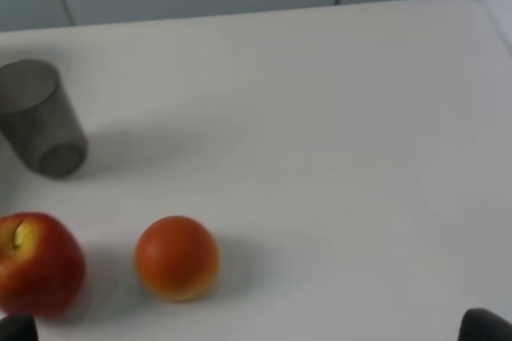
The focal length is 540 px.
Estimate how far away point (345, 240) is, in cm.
46.1
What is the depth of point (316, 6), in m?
0.735
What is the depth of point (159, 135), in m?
0.551
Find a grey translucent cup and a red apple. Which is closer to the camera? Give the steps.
Grey translucent cup: at (23, 96), depth ≈ 50.0 cm
Red apple: at (27, 263), depth ≈ 38.4 cm
Depths: 38.4 < 50.0
Closer to the camera: red apple
